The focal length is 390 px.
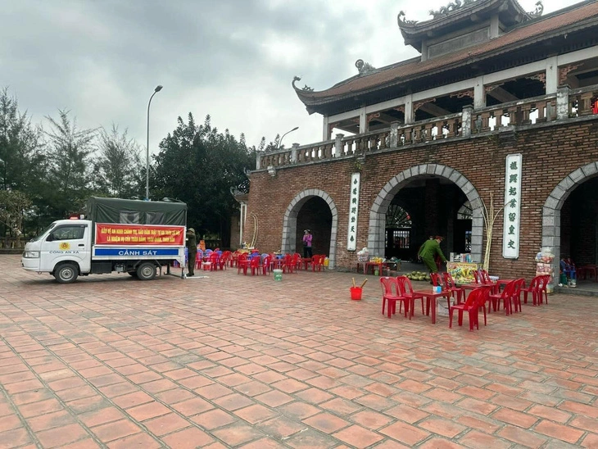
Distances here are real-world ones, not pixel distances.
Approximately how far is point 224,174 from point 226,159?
4.57 feet

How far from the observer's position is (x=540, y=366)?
169 inches

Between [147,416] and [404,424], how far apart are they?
193cm

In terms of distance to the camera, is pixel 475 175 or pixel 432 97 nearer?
pixel 475 175

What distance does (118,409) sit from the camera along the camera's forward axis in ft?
9.99

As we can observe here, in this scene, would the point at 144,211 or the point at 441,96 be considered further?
the point at 441,96

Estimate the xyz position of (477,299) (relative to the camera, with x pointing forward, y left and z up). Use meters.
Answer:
(5.84, -2.70, -1.13)

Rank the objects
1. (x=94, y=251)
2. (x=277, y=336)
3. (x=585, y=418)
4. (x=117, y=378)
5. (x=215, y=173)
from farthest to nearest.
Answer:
(x=215, y=173) > (x=94, y=251) > (x=277, y=336) > (x=117, y=378) > (x=585, y=418)

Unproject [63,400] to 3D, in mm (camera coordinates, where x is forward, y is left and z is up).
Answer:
(3199, 1945, -1451)

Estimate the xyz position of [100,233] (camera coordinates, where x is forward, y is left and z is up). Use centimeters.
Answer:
(1052, 539, -23)

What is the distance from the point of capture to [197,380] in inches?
144

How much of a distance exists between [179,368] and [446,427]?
2.57 metres

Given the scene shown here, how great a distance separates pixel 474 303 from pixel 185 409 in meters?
4.45

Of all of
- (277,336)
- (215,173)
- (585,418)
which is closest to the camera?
(585,418)

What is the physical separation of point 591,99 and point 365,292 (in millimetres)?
7470

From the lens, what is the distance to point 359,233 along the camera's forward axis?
14469 mm

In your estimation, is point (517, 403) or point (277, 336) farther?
point (277, 336)

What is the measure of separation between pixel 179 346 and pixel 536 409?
3757 mm

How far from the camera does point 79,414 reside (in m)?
2.95

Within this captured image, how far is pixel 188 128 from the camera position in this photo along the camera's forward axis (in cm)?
2870

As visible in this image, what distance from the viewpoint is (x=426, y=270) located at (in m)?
14.1

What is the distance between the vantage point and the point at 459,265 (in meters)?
9.52

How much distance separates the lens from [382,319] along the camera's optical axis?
21.5ft
